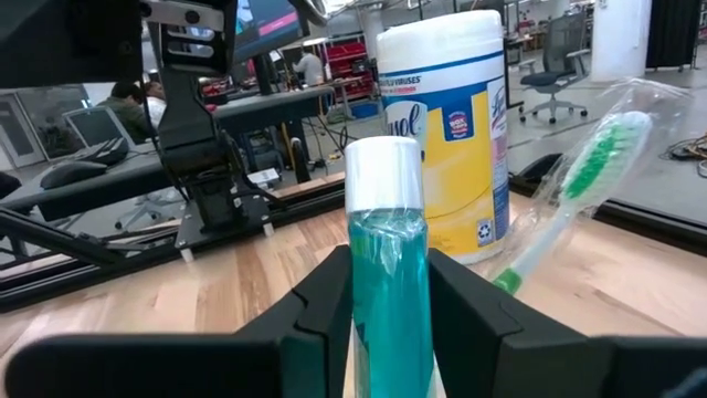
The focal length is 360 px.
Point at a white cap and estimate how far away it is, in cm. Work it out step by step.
Position in the image: (383, 158)
Edge pixels: (346, 175), (421, 171)
Apparent span = √((421 - 346)² + (175 - 171)²) = 75 px
True span ≈ 2.1 cm
Depth = focal length × true span / apparent span = 360 × 2.1 / 75 = 10.1 cm
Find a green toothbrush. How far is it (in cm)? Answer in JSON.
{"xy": [610, 154], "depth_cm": 9.6}
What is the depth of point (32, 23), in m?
0.105
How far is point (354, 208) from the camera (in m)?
0.099
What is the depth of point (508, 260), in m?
0.131
